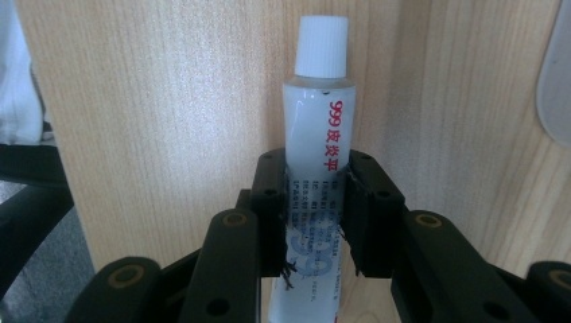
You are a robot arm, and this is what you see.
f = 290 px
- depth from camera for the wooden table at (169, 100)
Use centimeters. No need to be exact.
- Around 11 cm.
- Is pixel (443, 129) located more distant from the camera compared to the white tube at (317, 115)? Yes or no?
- Yes.
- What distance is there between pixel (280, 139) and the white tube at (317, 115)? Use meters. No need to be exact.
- Around 0.04 m.
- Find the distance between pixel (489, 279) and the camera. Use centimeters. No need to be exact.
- Around 5 cm.
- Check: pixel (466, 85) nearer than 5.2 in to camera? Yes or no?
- Yes.
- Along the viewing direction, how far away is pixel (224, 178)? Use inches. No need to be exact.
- Around 5 in.
